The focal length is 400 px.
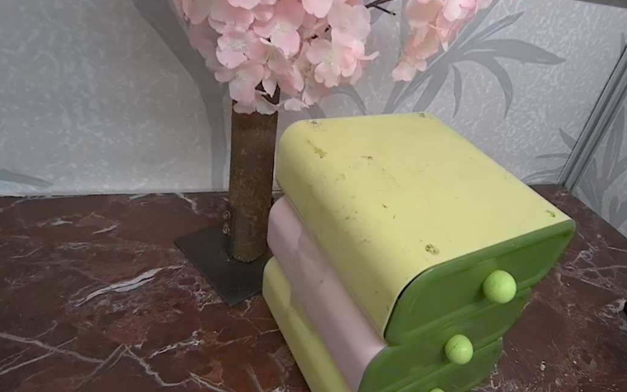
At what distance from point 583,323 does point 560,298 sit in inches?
1.87

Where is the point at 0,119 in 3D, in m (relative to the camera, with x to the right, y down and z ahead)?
(-0.422, -0.094, 0.587)

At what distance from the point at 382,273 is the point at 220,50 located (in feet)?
0.69

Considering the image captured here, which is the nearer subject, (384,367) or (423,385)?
(384,367)

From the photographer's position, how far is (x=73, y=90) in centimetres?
59.3

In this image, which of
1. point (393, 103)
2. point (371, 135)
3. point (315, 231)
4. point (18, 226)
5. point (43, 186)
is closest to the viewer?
point (315, 231)

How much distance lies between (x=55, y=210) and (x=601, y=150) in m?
1.06

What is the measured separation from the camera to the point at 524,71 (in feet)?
2.57

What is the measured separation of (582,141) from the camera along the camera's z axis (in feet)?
2.96

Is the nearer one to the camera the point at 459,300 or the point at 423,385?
the point at 459,300

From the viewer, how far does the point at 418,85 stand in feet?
2.42

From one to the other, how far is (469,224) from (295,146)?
160 mm

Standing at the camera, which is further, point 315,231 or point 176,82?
point 176,82

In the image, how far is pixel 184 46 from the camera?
0.60 metres

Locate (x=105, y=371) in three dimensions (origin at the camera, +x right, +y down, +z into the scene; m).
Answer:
(-0.204, 0.164, 0.407)

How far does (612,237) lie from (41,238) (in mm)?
957

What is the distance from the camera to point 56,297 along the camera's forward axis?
47.2 centimetres

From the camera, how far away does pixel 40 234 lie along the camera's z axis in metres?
0.55

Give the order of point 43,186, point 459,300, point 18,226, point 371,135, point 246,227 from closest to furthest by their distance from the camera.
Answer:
point 459,300
point 371,135
point 246,227
point 18,226
point 43,186

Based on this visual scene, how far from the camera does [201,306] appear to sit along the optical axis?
0.49 metres

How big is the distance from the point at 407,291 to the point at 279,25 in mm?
224

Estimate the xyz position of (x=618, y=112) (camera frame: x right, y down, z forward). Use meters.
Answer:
(0.664, -0.169, 0.846)

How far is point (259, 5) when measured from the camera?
32.7 centimetres
